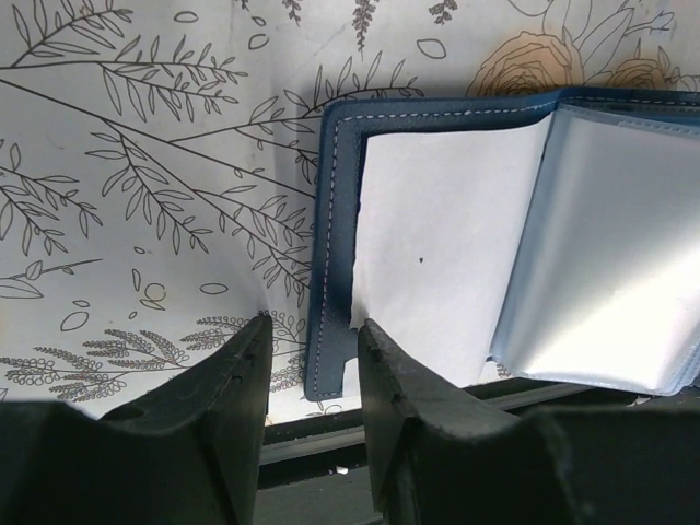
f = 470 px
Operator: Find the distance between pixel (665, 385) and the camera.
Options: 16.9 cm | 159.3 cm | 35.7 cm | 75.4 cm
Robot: 16.9 cm
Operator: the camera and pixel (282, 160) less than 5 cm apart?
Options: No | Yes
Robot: No
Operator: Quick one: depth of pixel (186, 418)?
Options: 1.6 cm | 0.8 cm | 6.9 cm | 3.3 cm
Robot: 6.9 cm
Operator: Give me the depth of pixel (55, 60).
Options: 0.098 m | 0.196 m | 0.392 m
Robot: 0.098 m
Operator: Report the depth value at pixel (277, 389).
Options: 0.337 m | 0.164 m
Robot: 0.164 m
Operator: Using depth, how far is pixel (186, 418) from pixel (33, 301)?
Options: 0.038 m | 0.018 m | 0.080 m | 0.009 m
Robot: 0.080 m
